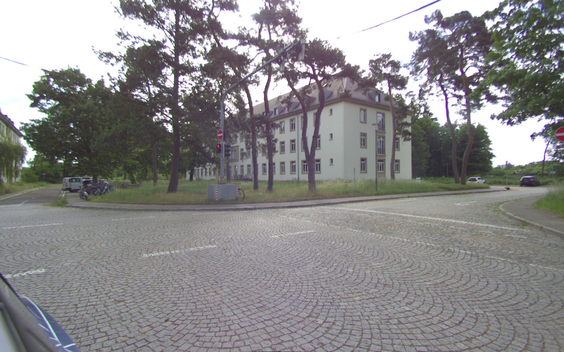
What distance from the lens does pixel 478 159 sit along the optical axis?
76335mm

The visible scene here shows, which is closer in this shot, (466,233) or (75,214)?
(466,233)

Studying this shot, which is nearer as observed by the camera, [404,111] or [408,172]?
[404,111]

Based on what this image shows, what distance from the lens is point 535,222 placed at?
960 cm

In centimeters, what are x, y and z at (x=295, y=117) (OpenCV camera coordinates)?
(298, -920, 4814)

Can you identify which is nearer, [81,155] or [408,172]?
[81,155]

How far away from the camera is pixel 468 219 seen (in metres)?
10.7

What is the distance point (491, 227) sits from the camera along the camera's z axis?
924 centimetres

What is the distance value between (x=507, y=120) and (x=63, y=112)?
115 feet

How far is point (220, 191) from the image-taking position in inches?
658

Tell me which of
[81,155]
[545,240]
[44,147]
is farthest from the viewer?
[81,155]

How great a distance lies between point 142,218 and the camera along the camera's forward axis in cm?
1167

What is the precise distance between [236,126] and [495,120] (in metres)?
15.3

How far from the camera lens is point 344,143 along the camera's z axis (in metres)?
39.8

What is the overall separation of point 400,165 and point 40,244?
157 ft

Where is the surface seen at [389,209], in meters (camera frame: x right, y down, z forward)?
(5.58, 1.66, 14.66)

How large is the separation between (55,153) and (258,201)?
22882 mm

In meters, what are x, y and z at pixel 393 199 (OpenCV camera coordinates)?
(8.10, 1.70, 20.58)

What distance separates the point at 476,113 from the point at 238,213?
39.3 meters

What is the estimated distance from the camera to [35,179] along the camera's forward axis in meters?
71.0

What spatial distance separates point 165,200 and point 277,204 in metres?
6.93

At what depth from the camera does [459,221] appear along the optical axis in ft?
34.9

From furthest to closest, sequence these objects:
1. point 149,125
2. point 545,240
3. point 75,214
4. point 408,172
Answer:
1. point 408,172
2. point 149,125
3. point 75,214
4. point 545,240
